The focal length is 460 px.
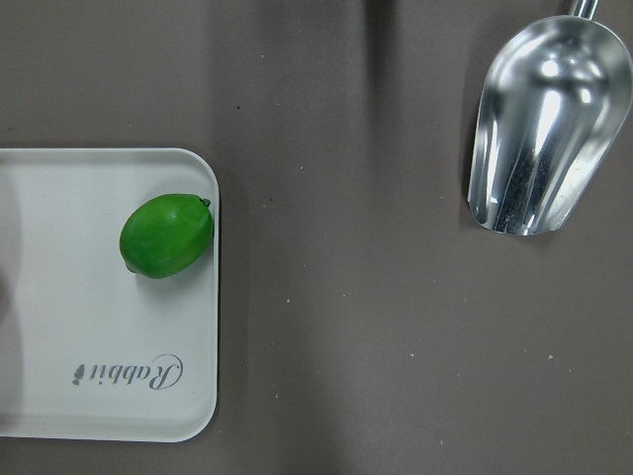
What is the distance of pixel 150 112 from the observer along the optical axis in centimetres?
36.0

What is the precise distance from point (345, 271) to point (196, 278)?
116 millimetres

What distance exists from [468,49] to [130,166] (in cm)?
27.7

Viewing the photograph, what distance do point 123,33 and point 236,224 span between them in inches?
6.93

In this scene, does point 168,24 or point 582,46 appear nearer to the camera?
point 582,46

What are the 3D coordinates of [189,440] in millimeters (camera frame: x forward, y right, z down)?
(358, -101, 161)

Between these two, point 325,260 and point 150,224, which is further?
point 325,260

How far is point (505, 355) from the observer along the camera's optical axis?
1.143 feet

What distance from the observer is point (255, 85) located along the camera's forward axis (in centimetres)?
35.6

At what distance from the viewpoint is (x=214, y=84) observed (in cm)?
35.8

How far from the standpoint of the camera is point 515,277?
348mm

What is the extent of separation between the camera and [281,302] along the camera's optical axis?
0.356 meters

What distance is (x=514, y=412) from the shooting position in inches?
13.70

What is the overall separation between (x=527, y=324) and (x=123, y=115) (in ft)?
1.157

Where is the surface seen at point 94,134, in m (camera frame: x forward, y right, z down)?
(0.361, -0.177, -0.081)

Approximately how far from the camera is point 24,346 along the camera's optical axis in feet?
1.190

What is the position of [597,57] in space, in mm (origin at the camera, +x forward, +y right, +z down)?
(306, 188, -120)

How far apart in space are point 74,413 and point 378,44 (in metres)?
0.374

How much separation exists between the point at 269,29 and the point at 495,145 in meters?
0.192

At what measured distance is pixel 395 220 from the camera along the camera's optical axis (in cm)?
35.2
